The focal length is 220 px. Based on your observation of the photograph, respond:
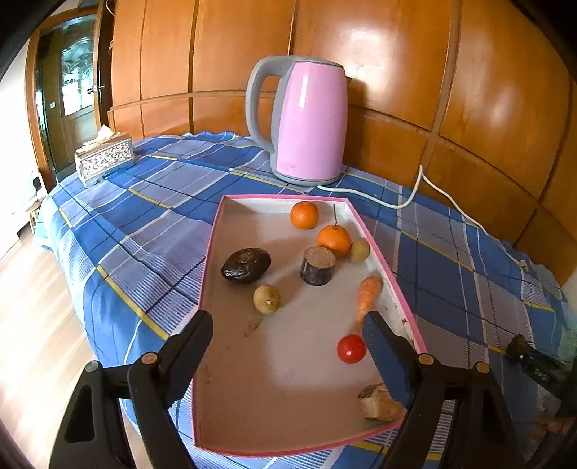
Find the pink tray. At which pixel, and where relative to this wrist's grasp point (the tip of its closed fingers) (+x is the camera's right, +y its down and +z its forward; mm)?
(212,253), offset (-78, -33, 96)

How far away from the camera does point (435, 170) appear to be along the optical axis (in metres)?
0.428

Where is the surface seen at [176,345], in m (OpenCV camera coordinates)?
(-0.044, 0.038, 0.076)

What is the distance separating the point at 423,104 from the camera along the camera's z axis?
351 mm

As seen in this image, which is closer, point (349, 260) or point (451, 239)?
point (349, 260)

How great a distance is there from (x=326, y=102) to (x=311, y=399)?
40.1 centimetres

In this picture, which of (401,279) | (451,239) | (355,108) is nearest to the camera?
(401,279)

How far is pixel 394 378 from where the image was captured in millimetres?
67

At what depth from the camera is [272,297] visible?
191 millimetres

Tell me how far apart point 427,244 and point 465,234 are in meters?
0.159

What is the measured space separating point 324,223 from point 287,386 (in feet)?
0.741

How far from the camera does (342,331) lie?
0.640 ft

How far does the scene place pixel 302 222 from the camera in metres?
0.285

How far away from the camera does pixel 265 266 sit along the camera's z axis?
213 mm

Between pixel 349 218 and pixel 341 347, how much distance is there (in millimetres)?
196

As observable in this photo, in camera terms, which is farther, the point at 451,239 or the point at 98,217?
the point at 451,239

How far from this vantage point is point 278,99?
319 millimetres

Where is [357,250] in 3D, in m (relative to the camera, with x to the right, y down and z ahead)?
(0.084, 0.000, 0.253)
